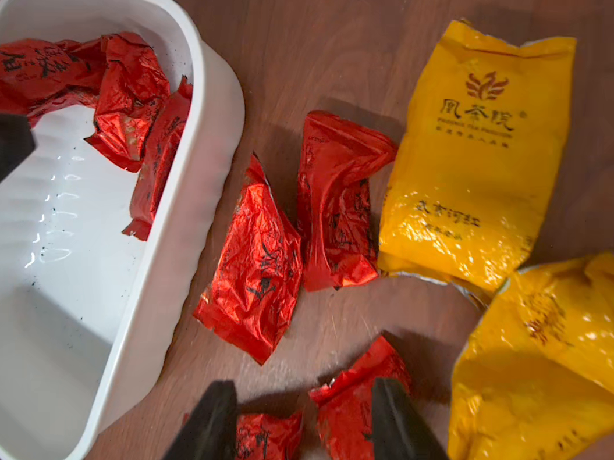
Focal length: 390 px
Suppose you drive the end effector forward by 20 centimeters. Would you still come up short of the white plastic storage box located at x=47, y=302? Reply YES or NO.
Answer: NO
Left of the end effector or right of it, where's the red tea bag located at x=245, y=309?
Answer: Going by the photo, left.
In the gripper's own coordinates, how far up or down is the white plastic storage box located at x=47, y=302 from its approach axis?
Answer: It's 11.6 centimeters down.
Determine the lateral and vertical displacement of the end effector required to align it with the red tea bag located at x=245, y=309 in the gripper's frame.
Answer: It's 3.6 centimeters left and 6.8 centimeters down in the gripper's frame.
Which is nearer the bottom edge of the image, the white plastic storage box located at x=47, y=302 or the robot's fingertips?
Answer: The robot's fingertips are nearer the bottom of the image than the white plastic storage box located at x=47, y=302.
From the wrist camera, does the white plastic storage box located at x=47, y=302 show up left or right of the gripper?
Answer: Easy: left.
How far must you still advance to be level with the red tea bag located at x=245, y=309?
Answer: I'd say 10.2 centimeters.
